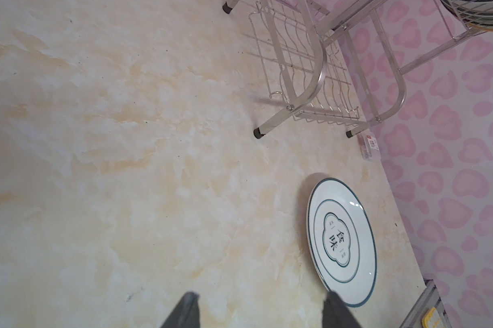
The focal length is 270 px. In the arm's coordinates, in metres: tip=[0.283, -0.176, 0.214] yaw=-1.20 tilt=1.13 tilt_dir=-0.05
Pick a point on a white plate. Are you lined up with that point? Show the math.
White plate: at (340, 237)
Where the gripper would land if lowered straight down: (96, 312)
Gap right in the picture: about 0.373 m
Gap up in the picture: about 0.107 m
Picture right, in the arm's axes = (cos(yaw), sin(yaw)) = (cos(-1.20), sin(-1.20)) = (0.362, -0.932)
Picture up, in the arm's axes = (-sin(yaw), cos(yaw)) = (0.932, 0.362)
Move = gap right * picture right + gap up * picture up = 0.373 * (0.362, -0.932) + 0.107 * (0.932, 0.362) = (0.235, -0.309) m
Target = tip + move = (0.283, -0.176) + (0.235, -0.309) = (0.518, -0.485) m
Distance to move = sqrt(0.235^2 + (-0.309)^2) = 0.388 m
Lined up (within 0.02 m)? 0.388 >= 0.02, so no
